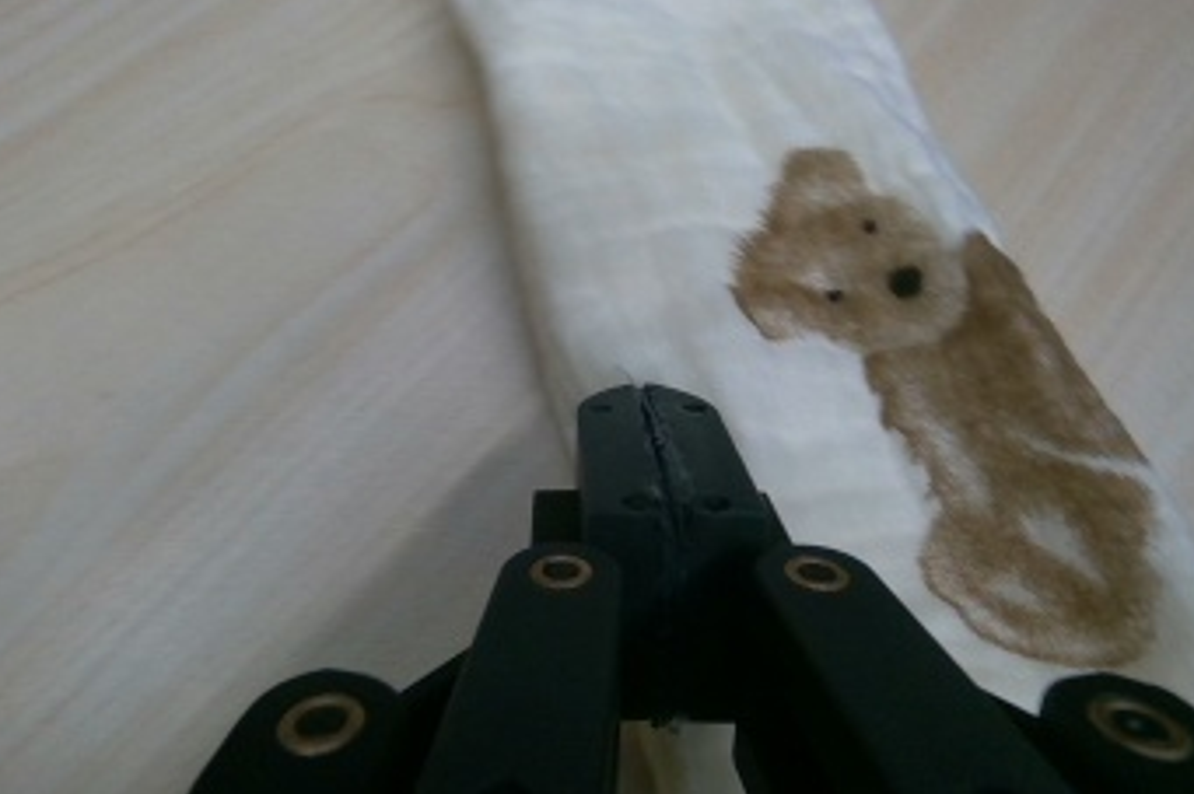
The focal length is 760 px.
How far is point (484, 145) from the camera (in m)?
0.14
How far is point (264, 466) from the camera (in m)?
0.11
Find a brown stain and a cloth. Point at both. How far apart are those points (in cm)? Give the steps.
Brown stain: pixel (849, 274), depth ~ 11.3 cm
Cloth: pixel (768, 267), depth ~ 11.3 cm
Difference in the image plane ~ 1.2 cm
Depth difference = 11.3 - 11.3 = 0.0 cm
Straight-line distance = sqrt(difference in the image plane**2 + depth difference**2) = sqrt(1.2**2 + 0.0**2) = 1.2 cm
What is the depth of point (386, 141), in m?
0.14
